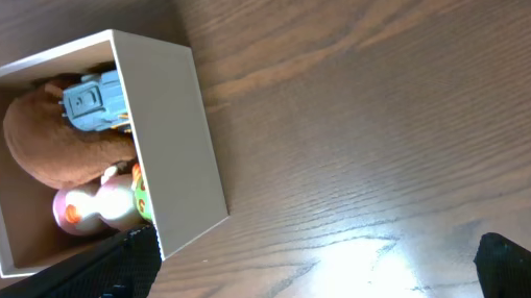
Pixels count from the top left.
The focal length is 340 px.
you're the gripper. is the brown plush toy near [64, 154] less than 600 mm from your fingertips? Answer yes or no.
Yes

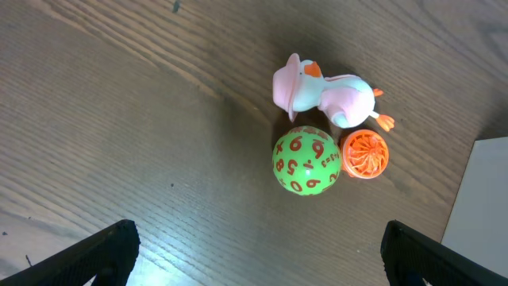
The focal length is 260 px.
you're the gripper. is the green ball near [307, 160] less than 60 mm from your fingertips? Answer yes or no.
No

